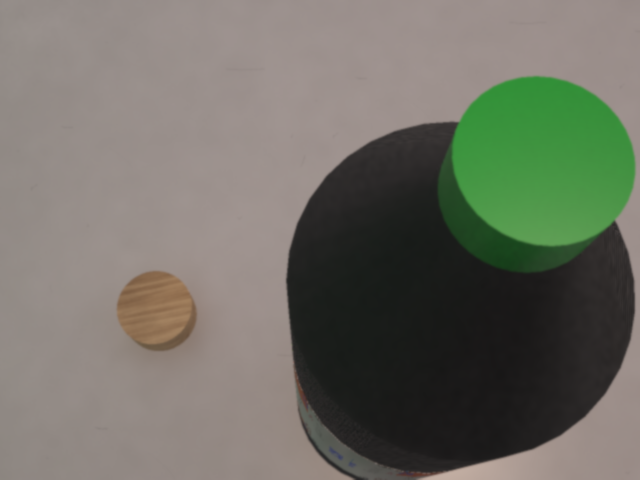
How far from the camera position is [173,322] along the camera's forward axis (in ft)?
1.391

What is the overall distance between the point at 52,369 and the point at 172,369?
6.2 centimetres

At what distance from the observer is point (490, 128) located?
13.9cm

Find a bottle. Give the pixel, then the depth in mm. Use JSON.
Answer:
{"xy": [464, 284], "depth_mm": 160}

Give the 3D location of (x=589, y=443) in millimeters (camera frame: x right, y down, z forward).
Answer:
(137, 103, 429)

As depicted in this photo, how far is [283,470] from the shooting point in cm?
42.3

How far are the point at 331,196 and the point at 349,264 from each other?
26 millimetres

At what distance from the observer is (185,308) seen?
0.426 m

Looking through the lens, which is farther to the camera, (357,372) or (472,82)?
(472,82)

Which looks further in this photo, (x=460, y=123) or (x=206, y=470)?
(x=206, y=470)

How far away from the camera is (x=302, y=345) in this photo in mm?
206

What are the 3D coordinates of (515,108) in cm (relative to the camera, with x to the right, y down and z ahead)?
(3.3, -2.2, 14.1)

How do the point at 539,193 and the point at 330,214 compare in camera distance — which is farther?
the point at 330,214

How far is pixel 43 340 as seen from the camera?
1.446ft

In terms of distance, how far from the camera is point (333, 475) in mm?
422

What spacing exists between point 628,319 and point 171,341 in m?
0.269

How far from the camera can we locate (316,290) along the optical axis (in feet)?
0.649

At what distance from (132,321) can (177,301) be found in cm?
2.4
